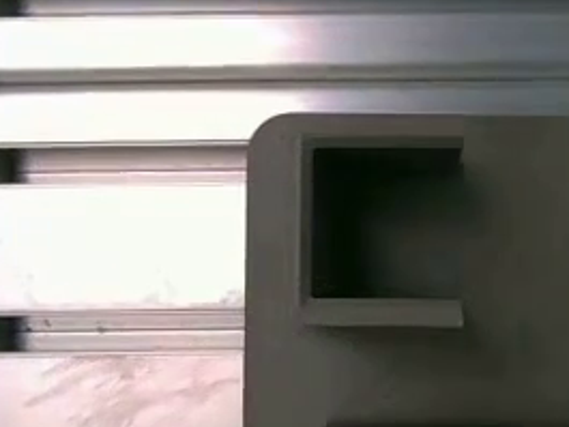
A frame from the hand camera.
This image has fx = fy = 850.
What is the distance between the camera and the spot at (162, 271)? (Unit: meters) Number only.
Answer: 0.21
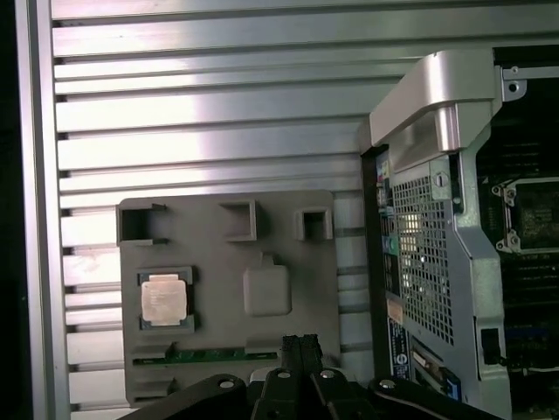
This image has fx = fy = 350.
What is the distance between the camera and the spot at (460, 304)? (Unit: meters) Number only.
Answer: 0.20
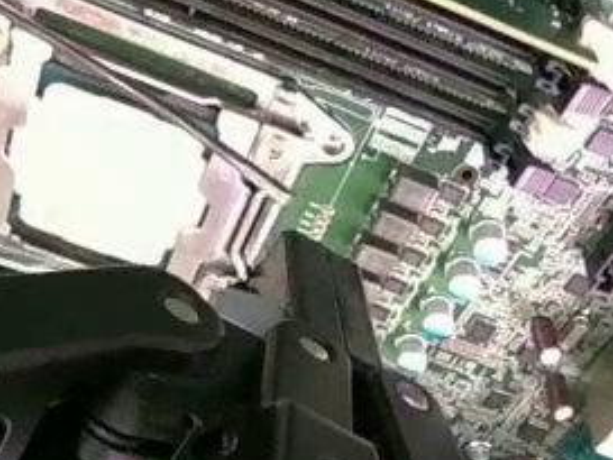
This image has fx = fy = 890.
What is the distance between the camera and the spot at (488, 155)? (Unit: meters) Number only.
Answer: 0.20
